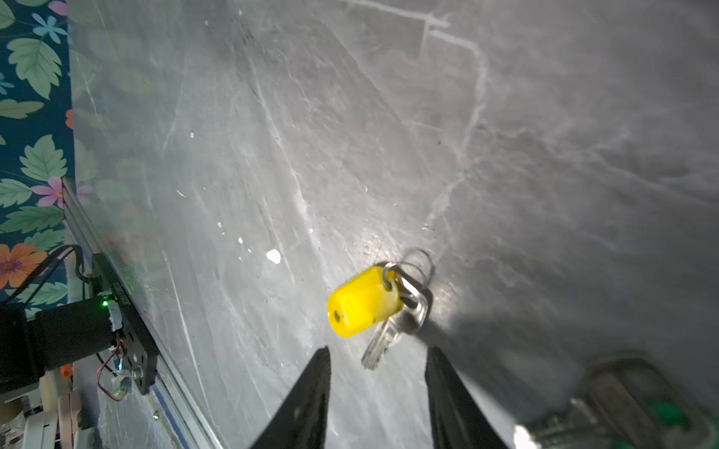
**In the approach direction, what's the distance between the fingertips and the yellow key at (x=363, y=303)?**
2.0 centimeters.

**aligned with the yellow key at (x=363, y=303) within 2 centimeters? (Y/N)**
Y.

